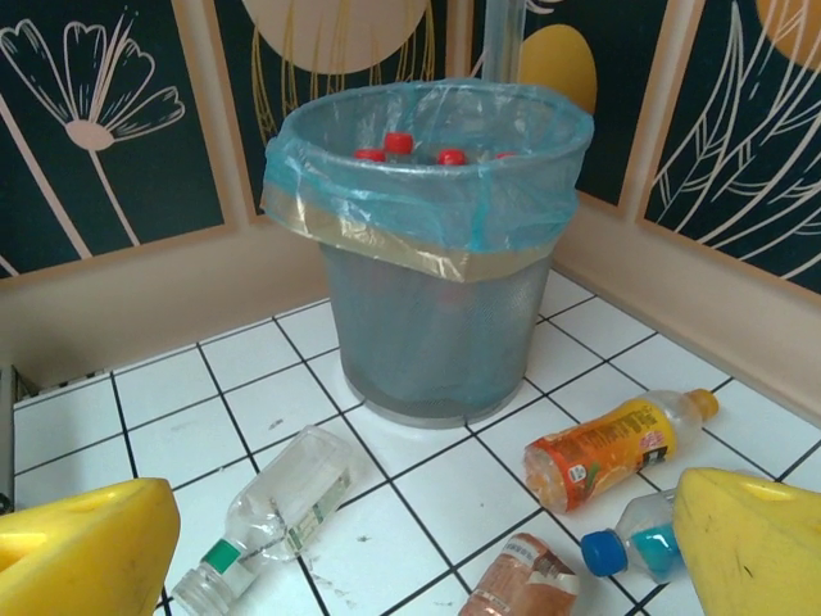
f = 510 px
### The orange-label bottle at (616, 449) is the goal: which vertical direction on screen gets the brown crushed bottle at (526, 578) there?
up

### If we want the gripper farther from the brown crushed bottle at (526, 578), do we nudge it right or left?
left

### Which side of the frame should the orange-label bottle at (616, 449) be slid toward to align with the gripper?
left

### Is the blue-cap bottle at (635, 546) within the 10 in mark from the gripper's fingertips when measured in a straight line? Yes or no?
no

